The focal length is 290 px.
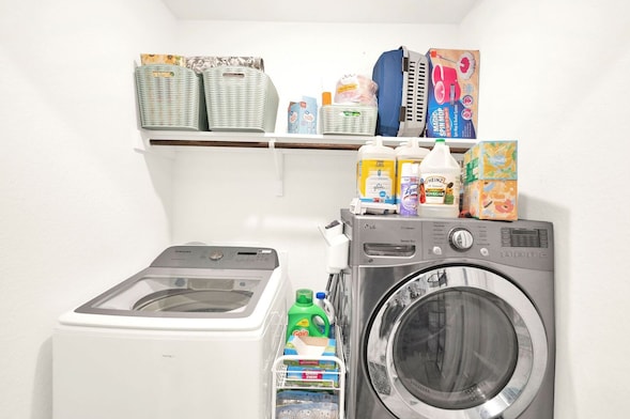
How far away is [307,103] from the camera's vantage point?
1.58 m

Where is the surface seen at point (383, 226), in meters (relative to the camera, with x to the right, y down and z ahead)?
(0.26, 0.06, 1.07)

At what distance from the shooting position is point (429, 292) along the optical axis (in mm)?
1042

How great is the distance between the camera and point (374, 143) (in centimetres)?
132

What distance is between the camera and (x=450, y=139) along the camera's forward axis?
4.80 ft

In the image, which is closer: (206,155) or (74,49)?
(74,49)

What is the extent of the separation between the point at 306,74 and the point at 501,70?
1097 millimetres

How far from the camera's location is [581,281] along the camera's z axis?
931 millimetres

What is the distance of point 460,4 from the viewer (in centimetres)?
164

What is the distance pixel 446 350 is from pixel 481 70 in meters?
1.42

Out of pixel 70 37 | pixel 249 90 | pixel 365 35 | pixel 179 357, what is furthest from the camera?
pixel 365 35

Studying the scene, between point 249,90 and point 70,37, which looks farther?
point 249,90

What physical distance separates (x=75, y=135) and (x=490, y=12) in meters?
1.99

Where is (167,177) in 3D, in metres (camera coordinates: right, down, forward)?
(-0.93, -0.20, 1.84)

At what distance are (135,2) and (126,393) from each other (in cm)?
172

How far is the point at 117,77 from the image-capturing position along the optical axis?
4.38 ft

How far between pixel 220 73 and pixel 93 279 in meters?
1.07

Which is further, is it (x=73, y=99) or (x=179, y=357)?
(x=73, y=99)

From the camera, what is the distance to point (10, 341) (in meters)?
0.90

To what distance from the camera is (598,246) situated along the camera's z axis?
34.0 inches

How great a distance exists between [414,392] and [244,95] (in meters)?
1.48

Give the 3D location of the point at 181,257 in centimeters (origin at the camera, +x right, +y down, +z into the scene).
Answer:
(-72, 26, 159)

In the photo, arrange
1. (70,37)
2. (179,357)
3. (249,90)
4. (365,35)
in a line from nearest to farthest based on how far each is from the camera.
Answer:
(179,357) → (70,37) → (249,90) → (365,35)
